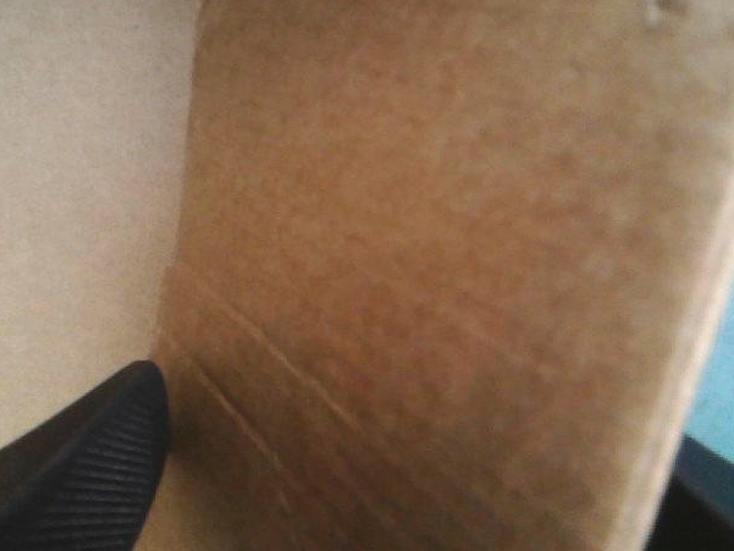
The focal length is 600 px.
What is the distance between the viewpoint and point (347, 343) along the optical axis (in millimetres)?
89

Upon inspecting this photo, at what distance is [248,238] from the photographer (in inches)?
4.33

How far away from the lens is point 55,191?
0.163 meters

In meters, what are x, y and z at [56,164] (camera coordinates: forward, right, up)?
(0.161, -0.083, 0.030)

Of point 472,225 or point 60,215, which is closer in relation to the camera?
point 472,225

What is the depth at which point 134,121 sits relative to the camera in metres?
0.157

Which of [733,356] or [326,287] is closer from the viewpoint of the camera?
[326,287]

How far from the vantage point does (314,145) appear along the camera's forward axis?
0.096 metres

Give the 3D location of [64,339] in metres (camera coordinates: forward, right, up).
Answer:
(0.174, -0.087, -0.018)

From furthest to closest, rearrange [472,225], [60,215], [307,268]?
[60,215]
[307,268]
[472,225]

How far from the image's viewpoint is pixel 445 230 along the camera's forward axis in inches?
3.00

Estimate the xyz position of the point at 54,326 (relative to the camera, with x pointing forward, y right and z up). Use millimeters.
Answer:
(173, -89, -15)

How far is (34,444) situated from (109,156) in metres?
0.095

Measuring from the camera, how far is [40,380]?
17.7cm

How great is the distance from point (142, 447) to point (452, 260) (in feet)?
0.226

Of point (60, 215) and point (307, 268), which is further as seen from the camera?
point (60, 215)

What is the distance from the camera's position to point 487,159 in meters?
0.072

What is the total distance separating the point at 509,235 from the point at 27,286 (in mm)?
150

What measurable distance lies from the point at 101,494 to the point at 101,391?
17mm

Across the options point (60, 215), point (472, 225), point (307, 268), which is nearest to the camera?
point (472, 225)

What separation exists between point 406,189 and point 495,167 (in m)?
0.014

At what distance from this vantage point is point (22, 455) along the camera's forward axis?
8.4cm

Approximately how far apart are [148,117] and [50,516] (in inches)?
4.22
